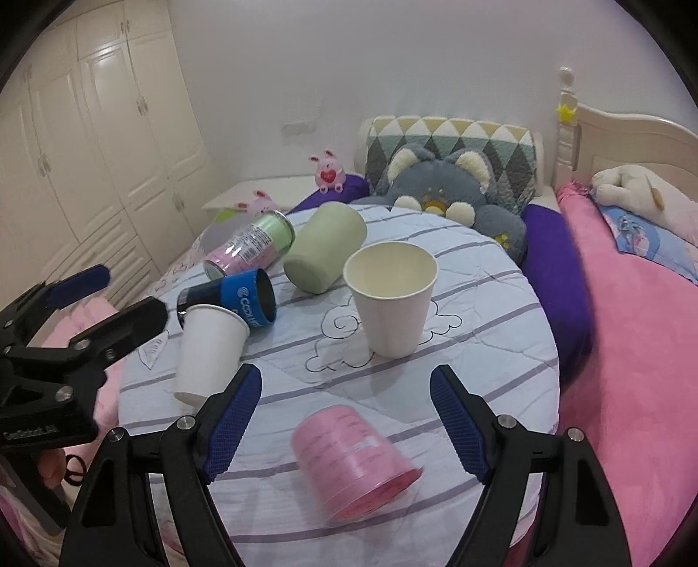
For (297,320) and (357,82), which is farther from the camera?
(357,82)

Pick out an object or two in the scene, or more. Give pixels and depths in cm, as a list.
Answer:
- pink cup [354, 458]: 12.4 cm

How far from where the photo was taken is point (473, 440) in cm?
6.8

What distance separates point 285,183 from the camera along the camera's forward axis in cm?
144.0

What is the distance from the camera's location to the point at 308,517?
0.134m

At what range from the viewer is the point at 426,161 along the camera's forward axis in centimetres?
80.3

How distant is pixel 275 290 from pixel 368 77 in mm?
1080

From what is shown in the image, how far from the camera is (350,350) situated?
9.72 inches

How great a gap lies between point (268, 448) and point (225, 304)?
14.6cm

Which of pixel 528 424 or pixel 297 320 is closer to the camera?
pixel 528 424

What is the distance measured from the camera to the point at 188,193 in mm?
1649

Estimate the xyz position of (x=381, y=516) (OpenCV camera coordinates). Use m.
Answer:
(0.023, 0.155, 0.129)

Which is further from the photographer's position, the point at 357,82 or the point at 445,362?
the point at 357,82

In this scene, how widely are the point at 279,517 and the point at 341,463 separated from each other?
0.085 meters

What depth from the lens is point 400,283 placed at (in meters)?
0.226

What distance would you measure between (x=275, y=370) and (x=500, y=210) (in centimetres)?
75.9

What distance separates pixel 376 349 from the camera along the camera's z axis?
233 millimetres

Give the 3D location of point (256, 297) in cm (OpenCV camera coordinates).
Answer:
(-9.1, 1.3, 25.4)
